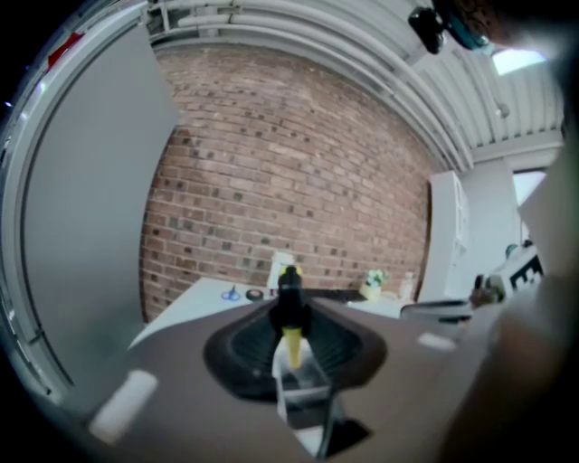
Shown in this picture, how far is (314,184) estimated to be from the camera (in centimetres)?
67.9

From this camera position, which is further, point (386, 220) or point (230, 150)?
point (386, 220)

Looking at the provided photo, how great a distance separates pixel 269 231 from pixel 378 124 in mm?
1223

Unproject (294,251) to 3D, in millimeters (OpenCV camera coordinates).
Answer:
(18, 100, 657)

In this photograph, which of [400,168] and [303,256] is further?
[400,168]

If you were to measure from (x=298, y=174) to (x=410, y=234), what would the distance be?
3.437 ft

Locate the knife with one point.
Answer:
[289, 312]

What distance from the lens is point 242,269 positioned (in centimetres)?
59.2

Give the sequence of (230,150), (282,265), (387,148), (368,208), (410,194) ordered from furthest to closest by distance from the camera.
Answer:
(410,194), (387,148), (368,208), (230,150), (282,265)

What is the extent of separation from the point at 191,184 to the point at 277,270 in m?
0.540

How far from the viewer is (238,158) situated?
1.889 feet

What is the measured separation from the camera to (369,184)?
78.4 cm

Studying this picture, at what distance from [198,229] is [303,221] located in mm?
491

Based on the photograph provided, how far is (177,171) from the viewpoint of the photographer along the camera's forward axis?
500 mm

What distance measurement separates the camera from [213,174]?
54.8 cm

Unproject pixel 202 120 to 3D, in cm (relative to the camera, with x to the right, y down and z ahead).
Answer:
(-45.7, -57.3, 51.3)

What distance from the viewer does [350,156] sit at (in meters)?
0.742

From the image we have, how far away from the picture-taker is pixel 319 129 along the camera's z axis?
2.247ft
